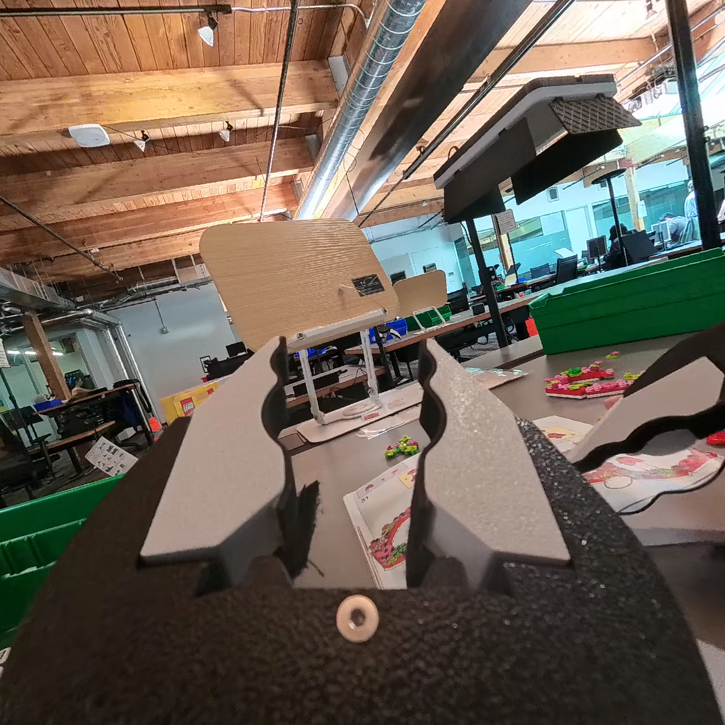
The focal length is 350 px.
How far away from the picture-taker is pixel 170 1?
98.51 inches

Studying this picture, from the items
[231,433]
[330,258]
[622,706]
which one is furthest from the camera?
[330,258]

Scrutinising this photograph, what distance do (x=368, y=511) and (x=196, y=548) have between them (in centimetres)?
26.4

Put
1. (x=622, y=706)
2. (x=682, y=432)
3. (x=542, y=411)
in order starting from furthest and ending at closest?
(x=542, y=411) > (x=682, y=432) > (x=622, y=706)

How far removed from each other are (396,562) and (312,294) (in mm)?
471

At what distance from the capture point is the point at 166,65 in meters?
2.98

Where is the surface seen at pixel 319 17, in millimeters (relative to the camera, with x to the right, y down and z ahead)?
(-358, -2864, 3029)

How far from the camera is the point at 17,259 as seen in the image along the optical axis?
474.3cm

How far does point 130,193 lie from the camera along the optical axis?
4.01m

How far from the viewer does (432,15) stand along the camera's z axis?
8.604ft

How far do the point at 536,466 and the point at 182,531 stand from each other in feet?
0.24

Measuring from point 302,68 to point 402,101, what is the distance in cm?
101.7

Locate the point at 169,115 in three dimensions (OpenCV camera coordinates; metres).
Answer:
(-1.643, -2.090, 3.030)

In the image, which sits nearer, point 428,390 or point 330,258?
point 428,390

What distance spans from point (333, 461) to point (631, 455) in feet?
1.01

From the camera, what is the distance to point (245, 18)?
9.222 feet

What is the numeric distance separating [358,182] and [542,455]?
5.00 m

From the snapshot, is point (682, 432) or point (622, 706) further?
point (682, 432)

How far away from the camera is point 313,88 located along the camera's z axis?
3.46 metres

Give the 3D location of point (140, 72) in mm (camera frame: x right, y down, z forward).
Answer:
(-1838, -2386, 2947)

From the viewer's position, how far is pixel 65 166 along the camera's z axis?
3.79 meters

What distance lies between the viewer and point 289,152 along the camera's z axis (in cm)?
453.4

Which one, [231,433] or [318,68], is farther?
[318,68]
